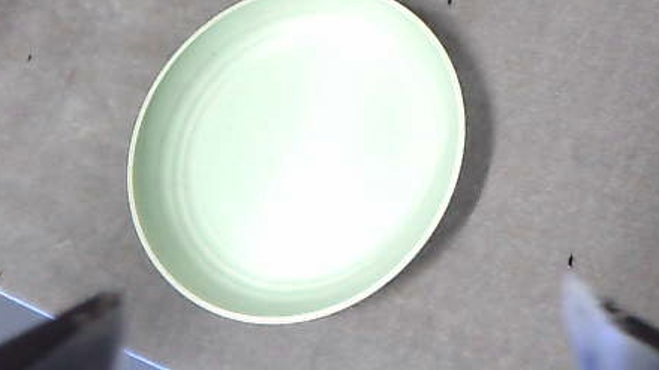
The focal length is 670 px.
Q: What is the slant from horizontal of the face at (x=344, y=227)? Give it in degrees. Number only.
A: 1
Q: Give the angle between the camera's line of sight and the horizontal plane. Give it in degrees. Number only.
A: 65
